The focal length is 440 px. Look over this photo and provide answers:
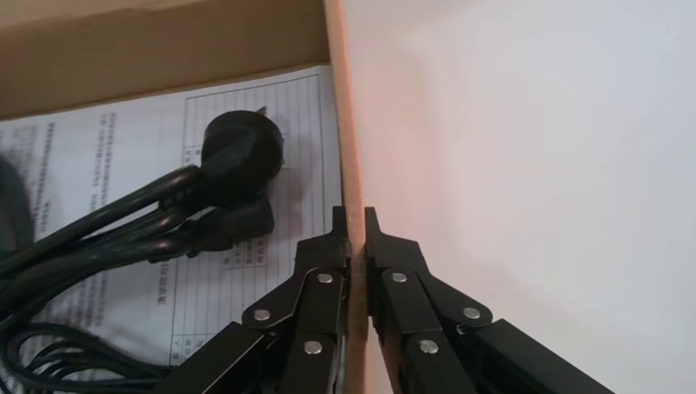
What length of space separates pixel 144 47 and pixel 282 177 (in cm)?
8.5

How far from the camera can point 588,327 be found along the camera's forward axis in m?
0.177

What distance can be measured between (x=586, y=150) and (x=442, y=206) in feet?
0.217

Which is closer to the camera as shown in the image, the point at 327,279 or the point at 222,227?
the point at 327,279

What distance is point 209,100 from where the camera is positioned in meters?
0.218

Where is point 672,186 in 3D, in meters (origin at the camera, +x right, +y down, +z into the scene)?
(0.135, -0.004, 0.186)

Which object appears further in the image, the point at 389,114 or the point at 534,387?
the point at 389,114

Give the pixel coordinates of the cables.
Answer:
(155, 211)

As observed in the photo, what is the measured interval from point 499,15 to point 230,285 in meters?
0.180

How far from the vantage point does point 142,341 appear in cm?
18.8

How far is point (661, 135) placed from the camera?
0.626ft

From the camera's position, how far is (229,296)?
0.189 meters

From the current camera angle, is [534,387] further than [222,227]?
No

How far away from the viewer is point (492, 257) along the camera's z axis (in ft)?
0.621

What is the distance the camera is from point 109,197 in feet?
0.689

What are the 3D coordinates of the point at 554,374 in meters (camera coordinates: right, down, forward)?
(0.038, 0.033, 0.080)

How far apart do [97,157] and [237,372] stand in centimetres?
17.9

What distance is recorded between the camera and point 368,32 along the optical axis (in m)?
0.223
